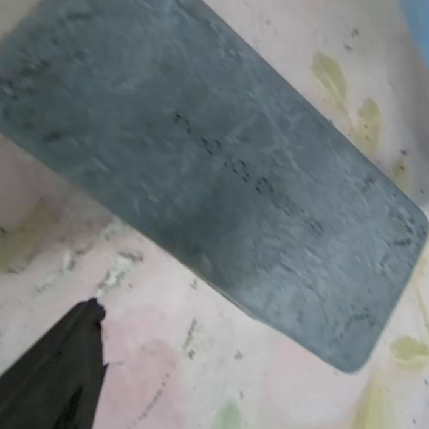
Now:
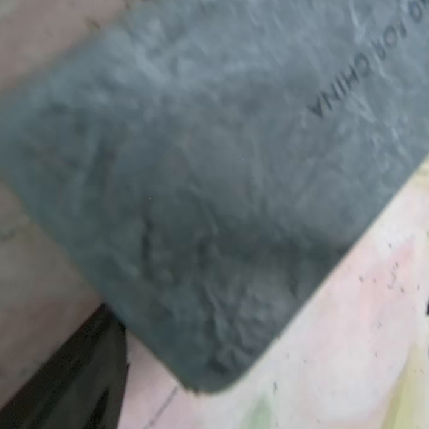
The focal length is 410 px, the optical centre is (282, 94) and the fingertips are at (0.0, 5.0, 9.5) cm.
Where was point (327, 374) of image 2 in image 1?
[289, 387]
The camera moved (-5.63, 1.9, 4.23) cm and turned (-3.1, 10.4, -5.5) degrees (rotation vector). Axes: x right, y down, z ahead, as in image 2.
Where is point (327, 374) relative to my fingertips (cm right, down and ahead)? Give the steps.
In image 1: (289, 387)
Lens distortion: small
With the camera's turn undone = (289, 387) rotated by (3.1, -10.4, 5.5) degrees = (188, 356)
Shift in x = 188 - 327 = -139 px
Pixels from centre = 188 - 282 = -94 px
Depth = (focal length * move right - pixels from centre * move ahead) / shift = (410 * (-5.63) - (-94) * 4.23) / (-139) = (-2308.3 - (-397.62)) / (-139) = -1910.68 / (-139) = 13.7 cm
Right of the camera ≈ 1.5 cm
Down from the camera ≈ 8.8 cm
Offset = (right, down, depth) - fingertips = (1.5, 8.8, 13.7) - (0.0, 5.0, 9.5) = (1.5, 3.8, 4.2) cm
Between the fingers? no
